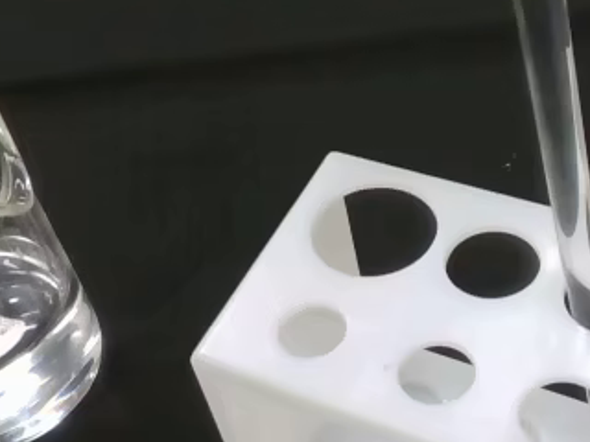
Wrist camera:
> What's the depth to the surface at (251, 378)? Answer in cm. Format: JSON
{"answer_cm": 25.1}
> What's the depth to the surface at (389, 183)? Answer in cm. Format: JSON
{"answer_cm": 28.3}
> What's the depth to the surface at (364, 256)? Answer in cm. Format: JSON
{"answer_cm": 38.4}
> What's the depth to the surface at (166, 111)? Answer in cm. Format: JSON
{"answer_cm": 45.1}
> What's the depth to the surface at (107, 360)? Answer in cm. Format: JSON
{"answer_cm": 37.3}
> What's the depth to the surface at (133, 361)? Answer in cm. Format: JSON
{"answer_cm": 37.0}
